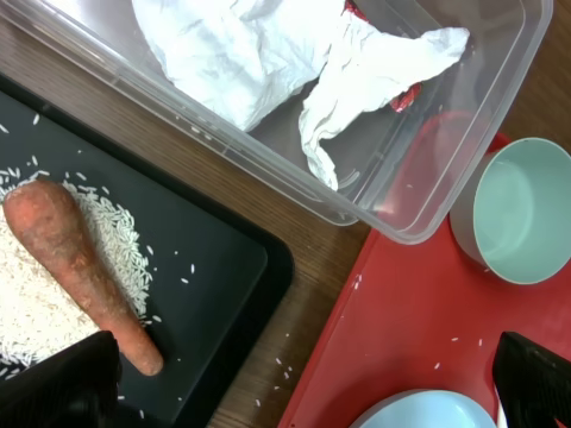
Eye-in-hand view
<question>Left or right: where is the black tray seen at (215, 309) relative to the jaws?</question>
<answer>Left.</answer>
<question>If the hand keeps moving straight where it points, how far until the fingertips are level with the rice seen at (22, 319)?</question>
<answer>12.1 centimetres.</answer>
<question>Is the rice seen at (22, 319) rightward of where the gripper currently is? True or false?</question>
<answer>False.</answer>
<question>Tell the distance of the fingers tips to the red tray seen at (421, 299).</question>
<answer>26.7 centimetres.</answer>
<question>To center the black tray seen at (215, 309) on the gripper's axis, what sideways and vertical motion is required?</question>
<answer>Left: 7.0 centimetres and down: 11.8 centimetres.</answer>
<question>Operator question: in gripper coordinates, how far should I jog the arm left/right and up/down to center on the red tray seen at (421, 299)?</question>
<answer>Right: 9.9 centimetres and down: 14.4 centimetres.</answer>
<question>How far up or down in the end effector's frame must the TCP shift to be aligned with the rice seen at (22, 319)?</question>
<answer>Down: 9.7 centimetres.</answer>
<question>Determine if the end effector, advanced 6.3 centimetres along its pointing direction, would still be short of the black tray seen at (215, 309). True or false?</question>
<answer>True.</answer>
